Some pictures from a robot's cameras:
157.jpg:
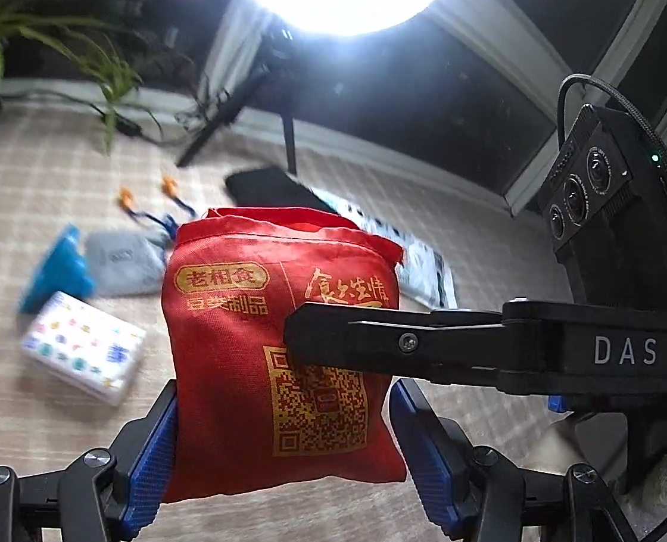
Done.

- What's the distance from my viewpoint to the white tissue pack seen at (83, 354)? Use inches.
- The camera sees the white tissue pack seen at (83, 354) at a depth of 7.2 inches.
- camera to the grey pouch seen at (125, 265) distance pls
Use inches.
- The camera's distance to the grey pouch seen at (125, 265) comes out to 10.4 inches.
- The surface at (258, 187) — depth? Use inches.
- From the look of it, the surface at (258, 187) is 16.2 inches from the camera.
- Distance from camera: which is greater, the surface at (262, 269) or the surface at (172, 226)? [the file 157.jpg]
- Of the surface at (262, 269) and the surface at (172, 226), the more distant from the viewpoint is the surface at (172, 226).
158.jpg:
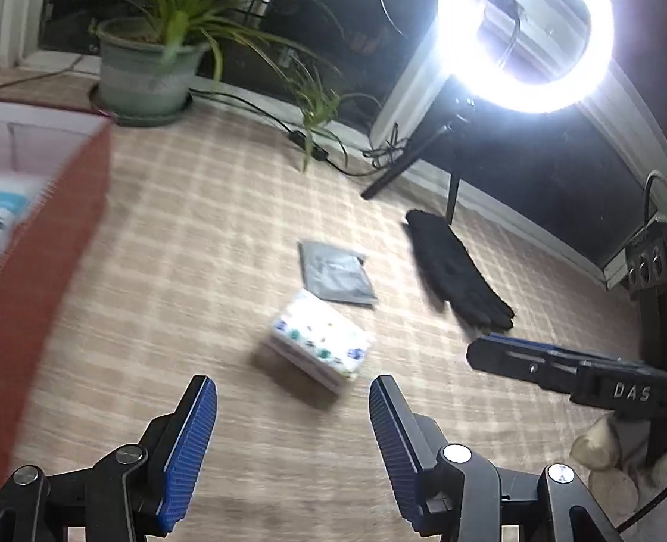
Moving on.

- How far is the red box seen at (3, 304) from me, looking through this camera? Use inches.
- The z-distance from the camera to the red box seen at (3, 304) is 4.6 inches.
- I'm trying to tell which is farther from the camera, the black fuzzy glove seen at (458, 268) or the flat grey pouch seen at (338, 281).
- Out of the black fuzzy glove seen at (458, 268) and the flat grey pouch seen at (338, 281), the one further from the camera is the black fuzzy glove.
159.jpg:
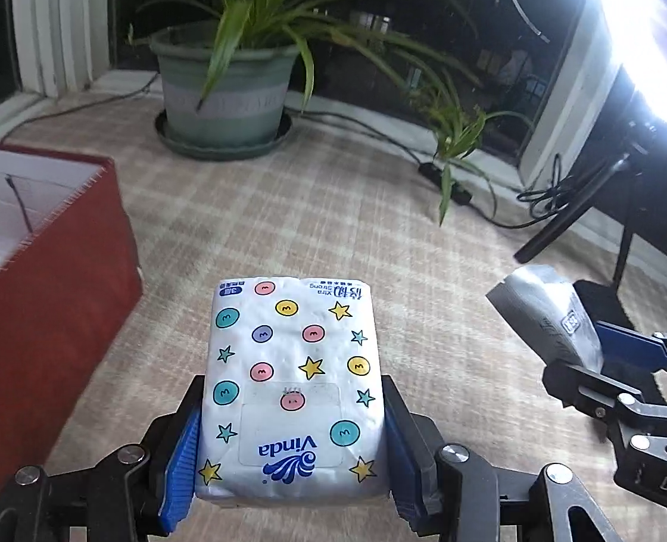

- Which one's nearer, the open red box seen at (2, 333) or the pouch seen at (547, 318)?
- Measured from the camera, the closer of the open red box seen at (2, 333) and the pouch seen at (547, 318) is the open red box.
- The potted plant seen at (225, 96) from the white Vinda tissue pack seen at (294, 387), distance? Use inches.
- The actual distance between the potted plant seen at (225, 96) and the white Vinda tissue pack seen at (294, 387) is close to 11.1 inches.
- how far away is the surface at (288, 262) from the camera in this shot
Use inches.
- The surface at (288, 262) appears at a camera distance of 10.4 inches.
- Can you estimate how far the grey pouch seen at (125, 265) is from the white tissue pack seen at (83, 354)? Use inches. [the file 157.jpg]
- The distance separating the white tissue pack seen at (83, 354) and the grey pouch seen at (125, 265) is roughly 4.0 inches.
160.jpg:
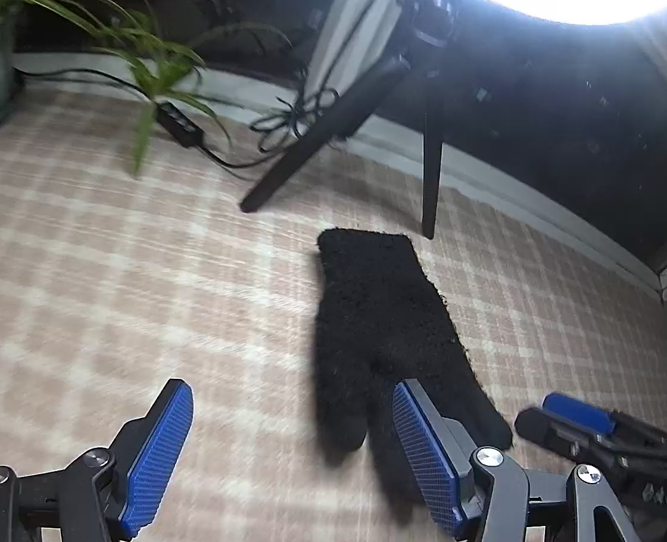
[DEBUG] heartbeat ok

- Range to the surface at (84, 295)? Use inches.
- From where the picture was taken, the surface at (84, 295) is about 7.2 inches away.
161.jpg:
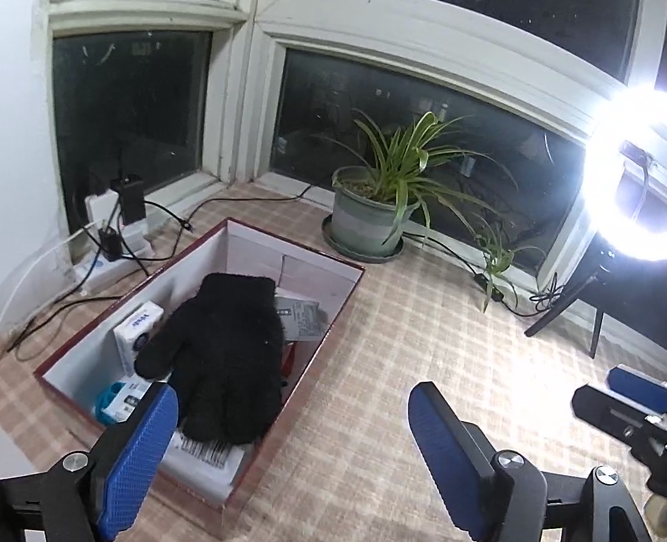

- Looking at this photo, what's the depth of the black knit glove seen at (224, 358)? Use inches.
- The range from the camera to the black knit glove seen at (224, 358) is 11.6 inches.
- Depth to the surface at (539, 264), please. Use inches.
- The surface at (539, 264) appears at a camera distance of 26.8 inches.
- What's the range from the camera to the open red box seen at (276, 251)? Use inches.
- In this image, the depth of the open red box seen at (276, 251) is roughly 17.7 inches.
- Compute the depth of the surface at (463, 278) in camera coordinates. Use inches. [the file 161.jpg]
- The z-distance from the camera to the surface at (463, 278) is 26.0 inches.
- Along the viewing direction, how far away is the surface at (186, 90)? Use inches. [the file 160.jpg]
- The range from the camera to the surface at (186, 90) is 13.0 inches.
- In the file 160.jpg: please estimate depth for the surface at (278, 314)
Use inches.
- Along the camera's viewing axis, the surface at (278, 314) is 9.0 inches out.
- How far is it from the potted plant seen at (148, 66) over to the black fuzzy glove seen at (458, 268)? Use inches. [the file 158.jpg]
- Between the potted plant seen at (148, 66) and the black fuzzy glove seen at (458, 268), the distance is 17.8 inches.
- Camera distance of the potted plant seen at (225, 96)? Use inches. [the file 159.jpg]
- The potted plant seen at (225, 96) has a depth from the camera of 11.4 inches.
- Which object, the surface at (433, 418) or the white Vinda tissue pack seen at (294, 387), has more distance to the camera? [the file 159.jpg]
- Of the surface at (433, 418) and the white Vinda tissue pack seen at (294, 387), the camera is farther from the surface at (433, 418).
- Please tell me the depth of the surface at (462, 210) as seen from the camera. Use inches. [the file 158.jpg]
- Seen from the camera, the surface at (462, 210) lies at a depth of 26.1 inches.
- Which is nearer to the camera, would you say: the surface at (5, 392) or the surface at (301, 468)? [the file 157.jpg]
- In the comparison between the surface at (5, 392) and the surface at (301, 468), the closer to the camera is the surface at (301, 468).
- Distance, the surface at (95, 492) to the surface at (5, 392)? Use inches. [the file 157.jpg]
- The 3D distance between the surface at (95, 492) and the surface at (5, 392) comes to 7.7 inches.
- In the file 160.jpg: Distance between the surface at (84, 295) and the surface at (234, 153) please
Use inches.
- The straight-line distance between the surface at (84, 295) and the surface at (234, 153) is 7.1 inches.
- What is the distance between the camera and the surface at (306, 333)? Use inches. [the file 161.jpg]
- From the look of it, the surface at (306, 333) is 14.0 inches from the camera.
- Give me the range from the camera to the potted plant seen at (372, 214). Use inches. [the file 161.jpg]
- Measured from the camera, the potted plant seen at (372, 214) is 22.3 inches away.
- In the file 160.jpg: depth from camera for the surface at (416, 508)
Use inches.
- From the look of it, the surface at (416, 508) is 7.2 inches from the camera.
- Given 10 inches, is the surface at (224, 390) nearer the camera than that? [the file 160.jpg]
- yes
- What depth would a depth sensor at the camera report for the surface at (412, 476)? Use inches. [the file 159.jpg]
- The surface at (412, 476) has a depth from the camera of 2.8 inches.
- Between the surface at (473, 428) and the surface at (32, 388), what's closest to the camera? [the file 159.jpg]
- Of the surface at (473, 428) and the surface at (32, 388), the one in front from the camera's view is the surface at (32, 388).
